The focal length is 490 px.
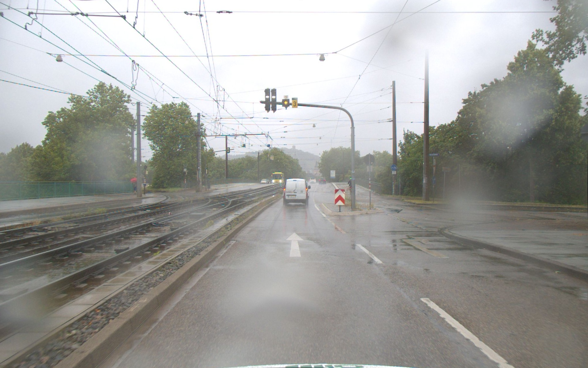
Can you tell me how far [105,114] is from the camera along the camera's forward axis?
65.7 metres

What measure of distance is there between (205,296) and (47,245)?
7.72 metres

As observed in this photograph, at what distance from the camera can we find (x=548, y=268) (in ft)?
30.2

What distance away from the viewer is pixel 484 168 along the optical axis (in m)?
42.8

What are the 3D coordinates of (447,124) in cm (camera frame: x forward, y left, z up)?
(5046, -1519, 548)

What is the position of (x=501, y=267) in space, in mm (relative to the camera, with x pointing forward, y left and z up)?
(9193, -3765, -1536)

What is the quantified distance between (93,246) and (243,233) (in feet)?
15.2

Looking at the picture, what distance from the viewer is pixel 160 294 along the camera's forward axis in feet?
20.0

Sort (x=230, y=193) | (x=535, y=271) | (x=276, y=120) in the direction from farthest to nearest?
(x=230, y=193) > (x=276, y=120) > (x=535, y=271)

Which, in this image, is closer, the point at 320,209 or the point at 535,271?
the point at 535,271

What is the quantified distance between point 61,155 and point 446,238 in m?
47.3

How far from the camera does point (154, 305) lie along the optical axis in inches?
228

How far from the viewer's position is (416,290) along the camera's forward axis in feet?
24.1

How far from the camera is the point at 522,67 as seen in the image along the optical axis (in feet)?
131

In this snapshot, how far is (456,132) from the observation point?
47950 millimetres

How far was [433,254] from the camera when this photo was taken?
10693mm

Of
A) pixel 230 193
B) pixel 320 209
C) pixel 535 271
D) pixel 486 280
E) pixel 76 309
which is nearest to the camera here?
pixel 76 309

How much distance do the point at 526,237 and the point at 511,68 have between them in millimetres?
30044

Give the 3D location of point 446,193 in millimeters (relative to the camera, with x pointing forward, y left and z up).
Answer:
(46644, -13893, -1159)

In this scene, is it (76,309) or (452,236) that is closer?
(76,309)

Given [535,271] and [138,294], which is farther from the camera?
[535,271]

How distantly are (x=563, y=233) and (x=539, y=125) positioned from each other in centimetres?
2469

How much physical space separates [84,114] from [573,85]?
56.7 m
